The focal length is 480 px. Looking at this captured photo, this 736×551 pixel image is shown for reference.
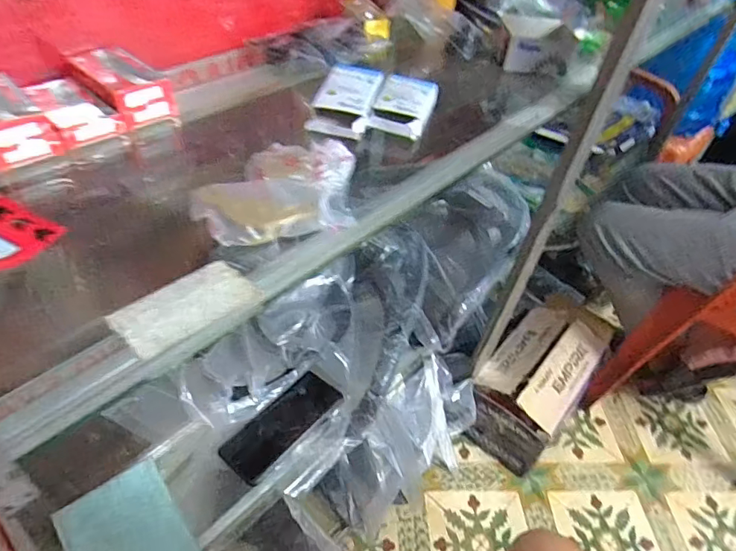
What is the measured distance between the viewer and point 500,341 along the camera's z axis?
1105 mm

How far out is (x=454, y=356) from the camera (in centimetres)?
122.3

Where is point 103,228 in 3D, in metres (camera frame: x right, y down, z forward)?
(-0.409, -0.073, 0.741)

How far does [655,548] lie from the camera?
3.270 ft

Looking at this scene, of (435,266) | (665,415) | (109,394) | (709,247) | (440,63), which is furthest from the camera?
(665,415)

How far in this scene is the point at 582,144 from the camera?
0.646 meters

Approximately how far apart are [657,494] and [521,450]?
33.6 cm

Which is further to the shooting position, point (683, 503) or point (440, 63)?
point (683, 503)

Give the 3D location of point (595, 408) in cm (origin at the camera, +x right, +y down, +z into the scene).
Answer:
(57.6, 33.6, 121.0)

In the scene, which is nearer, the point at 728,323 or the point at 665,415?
the point at 728,323

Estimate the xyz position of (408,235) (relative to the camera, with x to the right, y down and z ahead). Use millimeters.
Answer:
(69, -67, 807)

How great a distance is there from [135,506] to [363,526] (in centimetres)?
49.7

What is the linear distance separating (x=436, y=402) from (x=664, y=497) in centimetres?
56.1

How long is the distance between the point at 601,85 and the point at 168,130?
51.5 centimetres

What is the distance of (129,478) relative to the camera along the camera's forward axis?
0.585 metres

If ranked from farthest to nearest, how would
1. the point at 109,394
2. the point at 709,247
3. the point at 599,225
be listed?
the point at 599,225 > the point at 709,247 > the point at 109,394

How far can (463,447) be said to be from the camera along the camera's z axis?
1.120 meters

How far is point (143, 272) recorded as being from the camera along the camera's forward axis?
2.457 ft

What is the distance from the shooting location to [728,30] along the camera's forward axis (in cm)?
111.1

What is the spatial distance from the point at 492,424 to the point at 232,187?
2.734ft

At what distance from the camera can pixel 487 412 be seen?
40.39 inches

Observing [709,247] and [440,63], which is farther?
[709,247]

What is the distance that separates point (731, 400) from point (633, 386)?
272mm
